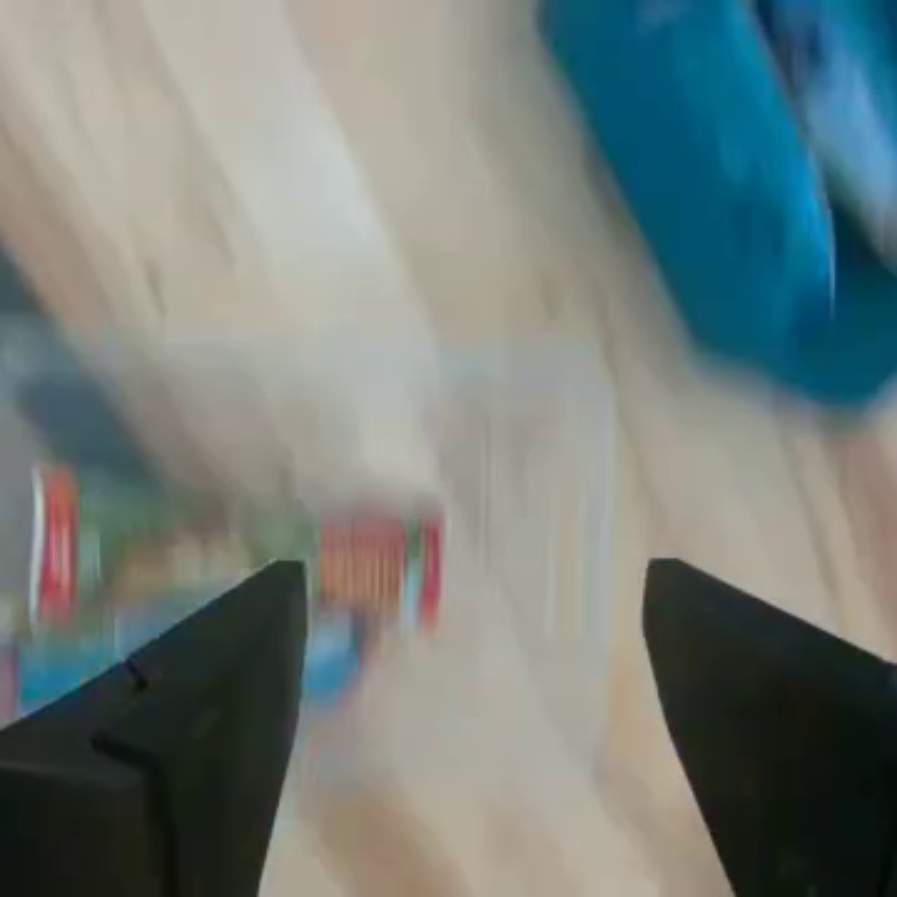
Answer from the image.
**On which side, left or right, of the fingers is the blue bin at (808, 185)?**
right

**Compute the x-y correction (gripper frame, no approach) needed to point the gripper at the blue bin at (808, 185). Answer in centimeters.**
right by 13.2, then up by 4.4

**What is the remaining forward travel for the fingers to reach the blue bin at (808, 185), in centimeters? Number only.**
20.5

